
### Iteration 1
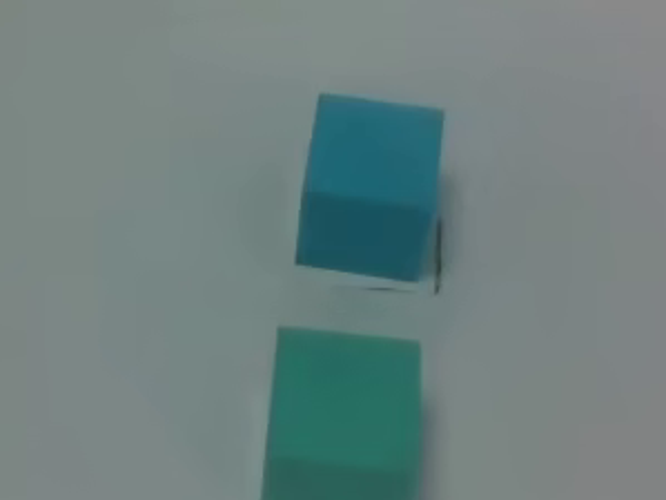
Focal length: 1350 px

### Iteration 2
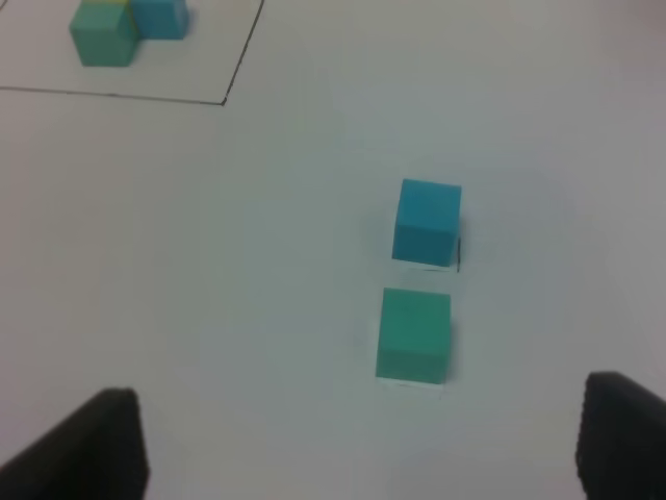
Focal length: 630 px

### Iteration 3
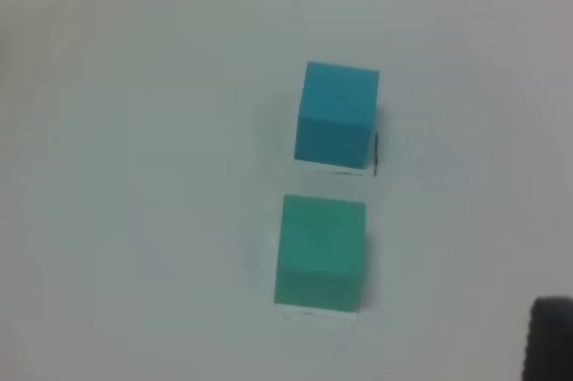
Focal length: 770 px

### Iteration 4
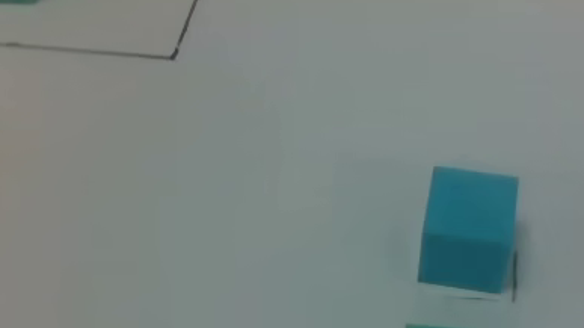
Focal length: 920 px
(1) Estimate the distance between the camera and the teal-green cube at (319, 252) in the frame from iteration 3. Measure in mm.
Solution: Approximately 360 mm.
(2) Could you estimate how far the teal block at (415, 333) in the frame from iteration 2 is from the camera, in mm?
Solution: 361 mm from the camera.
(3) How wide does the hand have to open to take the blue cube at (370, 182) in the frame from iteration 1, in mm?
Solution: It's about 41 mm across.
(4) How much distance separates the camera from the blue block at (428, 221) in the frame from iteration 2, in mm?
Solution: 412 mm or so.
